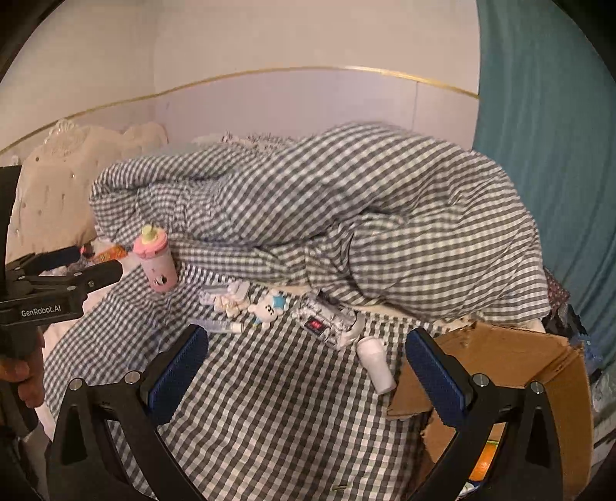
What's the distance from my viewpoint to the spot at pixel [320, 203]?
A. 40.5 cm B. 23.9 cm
A
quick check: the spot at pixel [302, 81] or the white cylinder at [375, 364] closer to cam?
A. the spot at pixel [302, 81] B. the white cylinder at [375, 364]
B
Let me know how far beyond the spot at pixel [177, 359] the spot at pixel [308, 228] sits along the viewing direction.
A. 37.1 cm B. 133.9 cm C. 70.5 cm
A
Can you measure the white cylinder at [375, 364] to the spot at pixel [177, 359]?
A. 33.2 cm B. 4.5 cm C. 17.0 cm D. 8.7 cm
A
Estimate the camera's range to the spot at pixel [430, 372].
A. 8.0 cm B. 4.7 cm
A
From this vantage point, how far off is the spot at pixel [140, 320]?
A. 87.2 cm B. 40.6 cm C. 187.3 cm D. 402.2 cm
B
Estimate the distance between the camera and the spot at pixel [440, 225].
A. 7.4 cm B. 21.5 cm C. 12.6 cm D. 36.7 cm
D
